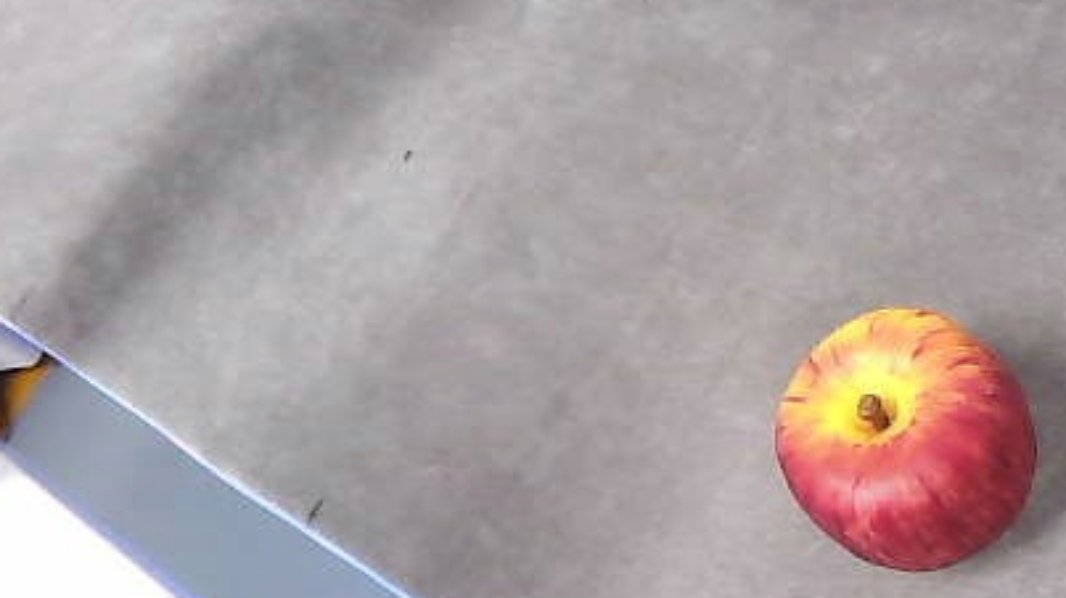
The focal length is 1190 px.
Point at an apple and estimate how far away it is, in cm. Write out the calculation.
Position in the image: (905, 437)
Edge pixels: (814, 346), (1001, 533)
Span in pixels = √((1001 - 814)² + (533 - 346)²) = 264 px
Real span ≈ 7.3 cm
Depth = focal length · real span / span in pixels = 1190 · 7.3 / 264 = 32.9 cm
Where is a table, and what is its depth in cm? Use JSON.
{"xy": [591, 181], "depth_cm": 46.4}
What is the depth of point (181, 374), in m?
0.511
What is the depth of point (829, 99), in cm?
43.6
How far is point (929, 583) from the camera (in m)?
0.363
